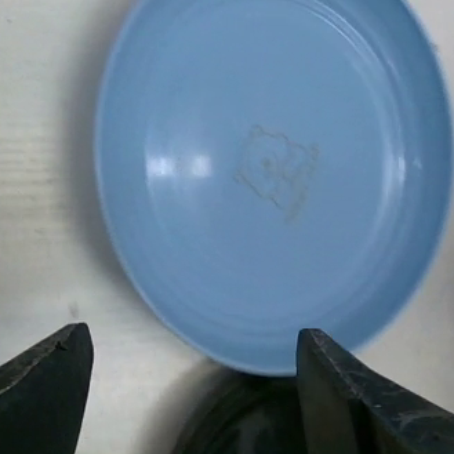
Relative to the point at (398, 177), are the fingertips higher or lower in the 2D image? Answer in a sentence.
The fingertips are lower in the 2D image.
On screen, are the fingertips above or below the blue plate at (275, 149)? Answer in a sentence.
The fingertips appear below the blue plate at (275, 149) in the frame.
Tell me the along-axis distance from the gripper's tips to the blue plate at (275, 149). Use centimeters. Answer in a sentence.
Along where the gripper points, the separation between its tips and the blue plate at (275, 149) is 14.0 cm.
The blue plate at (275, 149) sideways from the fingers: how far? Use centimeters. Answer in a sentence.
The horizontal offset in the image from the tool tip to the blue plate at (275, 149) is 3.6 cm to the right.
